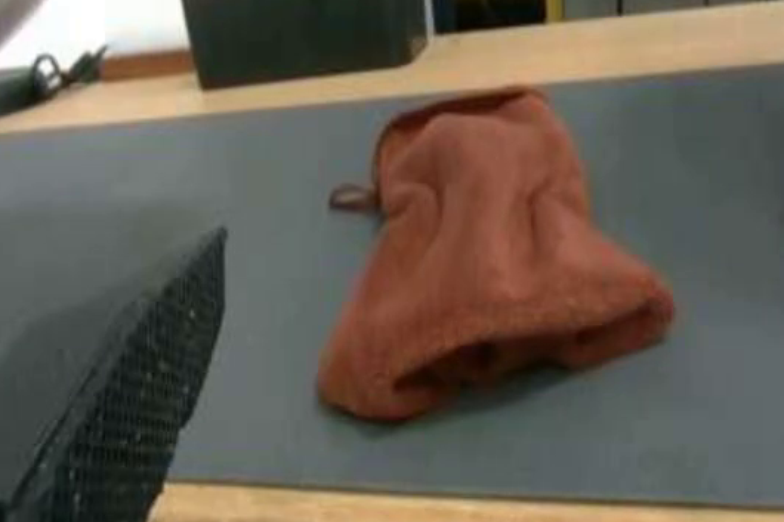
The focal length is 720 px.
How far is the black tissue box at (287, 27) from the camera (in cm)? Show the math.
Physical size ≈ 24.8 cm
Endpoints: (190, 41), (423, 8)
Size in pixels = √((423 − 190)² + (41 − 8)²) = 235 px
Depth = focal length × physical size / size in pixels = 720 × 24.8 / 235 = 76.0 cm
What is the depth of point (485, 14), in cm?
265.1
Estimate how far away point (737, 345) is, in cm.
24.2
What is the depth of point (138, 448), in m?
0.09
